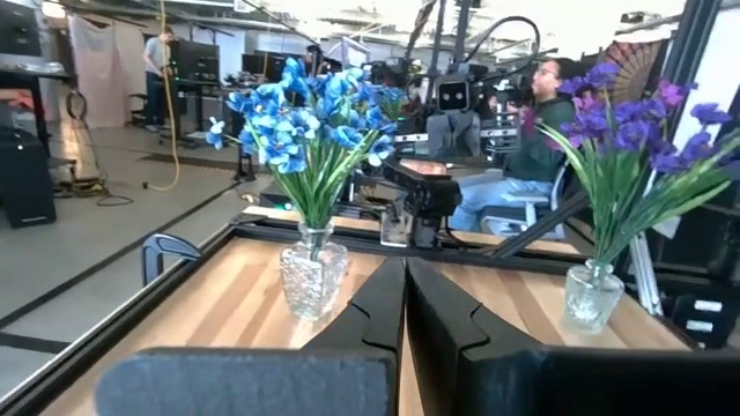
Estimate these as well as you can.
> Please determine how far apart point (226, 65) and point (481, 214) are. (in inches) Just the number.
168.4
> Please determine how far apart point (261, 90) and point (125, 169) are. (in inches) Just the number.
182.9
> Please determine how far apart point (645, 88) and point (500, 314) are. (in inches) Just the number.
119.7
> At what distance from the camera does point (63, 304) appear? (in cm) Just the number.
184.4
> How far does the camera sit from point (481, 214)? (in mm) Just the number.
2192
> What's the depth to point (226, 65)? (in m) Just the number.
4.971
